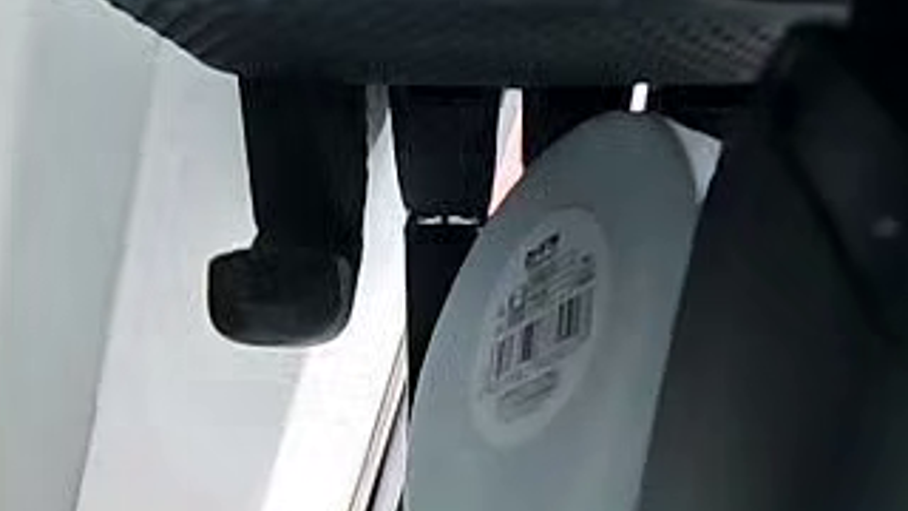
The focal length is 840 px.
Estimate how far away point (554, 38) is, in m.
0.084
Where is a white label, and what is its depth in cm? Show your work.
Location: (551, 302)
Opposite edges: (503, 443), (580, 211)
Apparent size = √((580 − 503)² + (443 − 211)²) = 244 px
True size ≈ 2.9 cm
Depth = focal length × true size / apparent size = 840 × 2.9 / 244 = 10.0 cm
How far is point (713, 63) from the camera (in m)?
0.090
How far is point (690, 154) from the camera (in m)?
0.085
